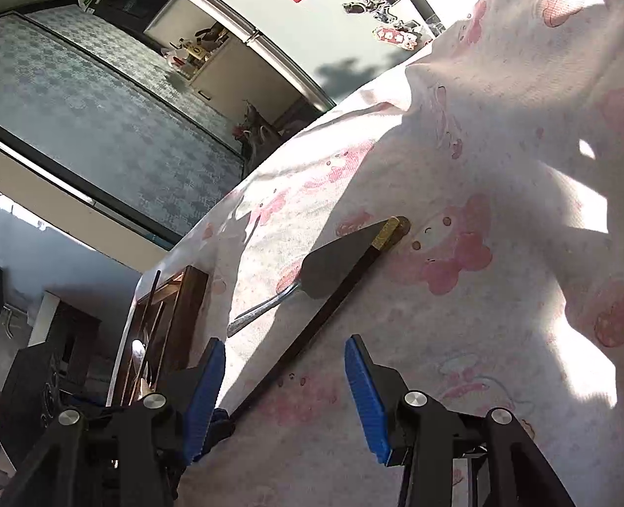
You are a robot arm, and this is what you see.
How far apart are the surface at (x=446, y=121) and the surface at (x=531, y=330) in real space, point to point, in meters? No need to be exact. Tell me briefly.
Around 0.14 metres, point to point.
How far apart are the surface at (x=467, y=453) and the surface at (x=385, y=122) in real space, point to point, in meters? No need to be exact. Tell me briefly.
Around 0.25 metres, point to point.
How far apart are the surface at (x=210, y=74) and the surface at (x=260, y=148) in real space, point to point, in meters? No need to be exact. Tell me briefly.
Around 0.71 metres, point to point.
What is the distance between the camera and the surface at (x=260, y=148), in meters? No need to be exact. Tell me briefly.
1.69 metres from the camera.
